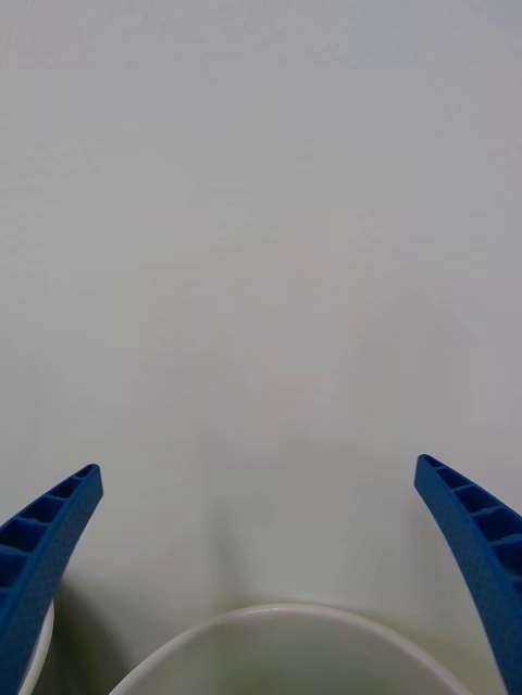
I'd like the distance from the camera to point [402, 585].
22.6 cm

Distance, point [325, 550] to point [402, 585]?
4.4 cm

distance camera point [325, 550]
23.2 cm

As seen in the photo, which lies farther from the camera: point [116, 566] or point [394, 523]?
point [116, 566]

In this picture, how far from the camera is point [259, 522]?
23.8 cm

Estimate the distance between the camera and point [94, 558].
26.9 cm

how far is it point [116, 566] to point [259, 522]
10.3 cm

Find the depth of point [272, 525].
23.6 cm

